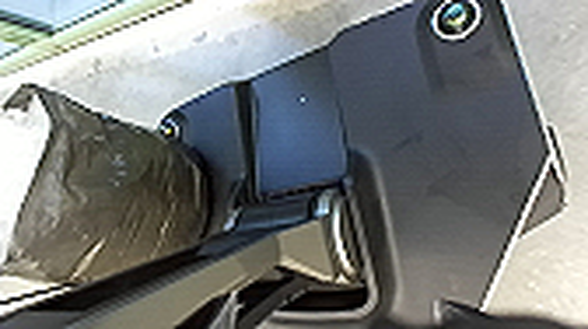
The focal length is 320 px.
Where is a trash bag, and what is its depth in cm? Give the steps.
Position in the image: (113, 208)
Edges: (33, 183), (204, 183)
Span in the image = 204 - 33 = 171 px
Actual span ≈ 23.9 cm
Distance = focal length * actual span / span in the image = 320 * 23.9 / 171 = 44.7 cm
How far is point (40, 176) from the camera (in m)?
0.369
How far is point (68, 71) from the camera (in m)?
1.245
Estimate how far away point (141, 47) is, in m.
1.051
